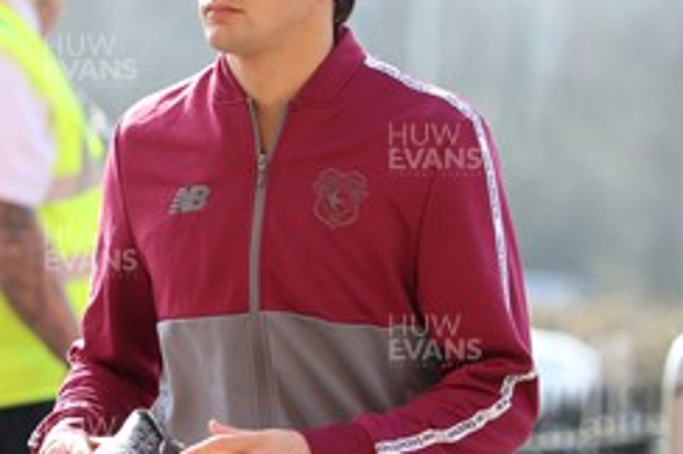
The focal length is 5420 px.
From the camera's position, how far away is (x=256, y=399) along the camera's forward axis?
7.56 meters

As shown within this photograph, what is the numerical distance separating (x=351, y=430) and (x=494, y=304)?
1.31ft

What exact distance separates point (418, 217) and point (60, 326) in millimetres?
3602

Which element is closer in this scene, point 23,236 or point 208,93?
point 208,93

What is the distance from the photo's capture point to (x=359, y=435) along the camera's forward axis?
23.8 feet

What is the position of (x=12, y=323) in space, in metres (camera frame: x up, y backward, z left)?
(-0.20, -11.36, 0.69)

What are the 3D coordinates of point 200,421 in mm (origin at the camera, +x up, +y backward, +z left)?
(-274, -7648, 199)

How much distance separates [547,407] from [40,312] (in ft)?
20.5

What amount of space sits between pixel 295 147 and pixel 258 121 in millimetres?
118

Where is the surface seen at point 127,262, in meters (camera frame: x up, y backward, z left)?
(-0.05, -7.97, 0.31)

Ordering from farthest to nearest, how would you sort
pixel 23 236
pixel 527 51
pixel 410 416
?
pixel 527 51
pixel 23 236
pixel 410 416

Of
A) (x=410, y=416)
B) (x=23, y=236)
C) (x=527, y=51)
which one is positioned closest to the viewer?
(x=410, y=416)

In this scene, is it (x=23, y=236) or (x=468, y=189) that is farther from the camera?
(x=23, y=236)

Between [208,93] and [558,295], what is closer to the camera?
[208,93]

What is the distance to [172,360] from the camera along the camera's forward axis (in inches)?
305

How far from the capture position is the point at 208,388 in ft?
25.1

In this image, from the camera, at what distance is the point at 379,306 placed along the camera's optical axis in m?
7.60

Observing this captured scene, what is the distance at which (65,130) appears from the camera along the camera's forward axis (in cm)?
1157

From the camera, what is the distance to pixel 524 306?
25.6ft

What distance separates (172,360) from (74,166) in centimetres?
395

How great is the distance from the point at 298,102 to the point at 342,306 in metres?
0.32

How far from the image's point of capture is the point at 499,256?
7.66 metres

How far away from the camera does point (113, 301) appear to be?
8.00 meters
